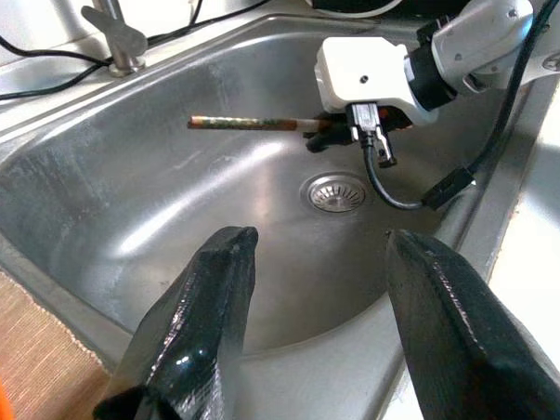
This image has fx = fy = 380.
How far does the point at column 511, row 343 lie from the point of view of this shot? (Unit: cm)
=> 5.8 cm
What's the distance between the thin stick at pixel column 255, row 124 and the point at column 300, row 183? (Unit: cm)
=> 26.2 cm
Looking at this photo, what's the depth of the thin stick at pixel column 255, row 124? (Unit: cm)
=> 29.8 cm
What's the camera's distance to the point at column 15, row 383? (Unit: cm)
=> 16.3 cm
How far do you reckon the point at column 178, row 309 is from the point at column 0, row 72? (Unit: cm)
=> 47.0 cm
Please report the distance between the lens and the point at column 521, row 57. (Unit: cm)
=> 22.1 cm
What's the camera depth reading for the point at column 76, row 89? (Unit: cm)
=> 42.8 cm
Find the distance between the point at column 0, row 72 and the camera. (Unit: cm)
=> 40.3 cm
